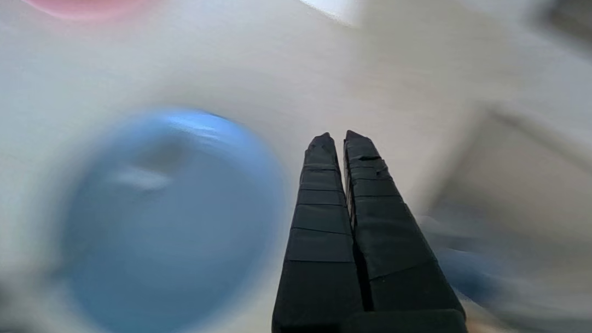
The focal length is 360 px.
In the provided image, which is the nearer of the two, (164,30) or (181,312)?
(181,312)

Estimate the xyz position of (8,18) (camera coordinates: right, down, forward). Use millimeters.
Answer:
(-327, -169, 406)

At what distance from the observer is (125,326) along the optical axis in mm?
281

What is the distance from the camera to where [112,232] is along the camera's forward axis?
314mm

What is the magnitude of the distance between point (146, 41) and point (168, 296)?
27.3cm

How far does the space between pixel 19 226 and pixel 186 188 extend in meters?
0.157

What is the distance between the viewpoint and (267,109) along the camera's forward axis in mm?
364

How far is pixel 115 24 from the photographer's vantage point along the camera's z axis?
402 millimetres

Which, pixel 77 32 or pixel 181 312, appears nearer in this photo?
pixel 181 312

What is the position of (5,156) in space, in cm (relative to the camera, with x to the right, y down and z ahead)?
(-28.8, -1.0, 35.5)

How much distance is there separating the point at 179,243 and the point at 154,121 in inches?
4.81

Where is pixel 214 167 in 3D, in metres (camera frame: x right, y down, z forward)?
(-0.077, 0.000, 0.335)

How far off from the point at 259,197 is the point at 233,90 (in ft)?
0.401

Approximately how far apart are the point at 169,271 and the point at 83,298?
6.6cm

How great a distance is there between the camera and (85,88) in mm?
378

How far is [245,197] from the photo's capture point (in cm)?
32.5

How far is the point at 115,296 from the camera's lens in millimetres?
289

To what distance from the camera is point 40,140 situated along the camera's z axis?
1.180 feet

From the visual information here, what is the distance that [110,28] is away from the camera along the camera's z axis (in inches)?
15.80

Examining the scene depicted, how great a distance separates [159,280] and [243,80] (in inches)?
8.26
